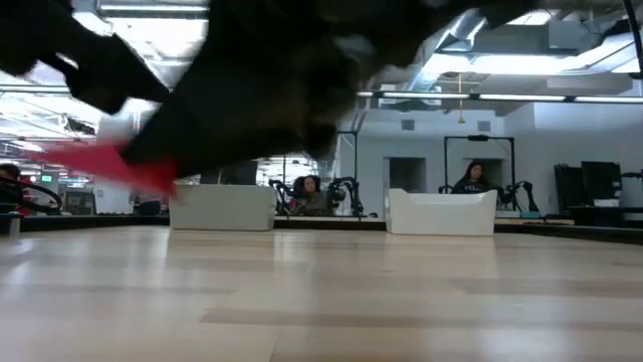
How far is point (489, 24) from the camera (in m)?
0.198
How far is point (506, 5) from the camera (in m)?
0.181
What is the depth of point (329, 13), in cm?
8.7
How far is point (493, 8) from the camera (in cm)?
18.9
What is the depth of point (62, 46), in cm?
17.4
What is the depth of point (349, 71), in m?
0.141
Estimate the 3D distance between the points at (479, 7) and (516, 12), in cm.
2.4
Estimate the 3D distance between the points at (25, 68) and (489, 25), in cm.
32.0
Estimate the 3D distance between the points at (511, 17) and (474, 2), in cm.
3.5
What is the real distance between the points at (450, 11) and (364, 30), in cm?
5.1
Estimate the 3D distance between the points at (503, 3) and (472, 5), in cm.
2.9
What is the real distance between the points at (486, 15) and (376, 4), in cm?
9.9
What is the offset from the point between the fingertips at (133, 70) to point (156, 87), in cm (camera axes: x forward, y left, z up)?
3.1, 0.1, -0.2
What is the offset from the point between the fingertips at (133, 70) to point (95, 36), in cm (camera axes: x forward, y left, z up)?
-3.4, 0.1, 0.7
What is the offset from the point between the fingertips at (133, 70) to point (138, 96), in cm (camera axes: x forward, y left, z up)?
3.2, 1.5, -0.8
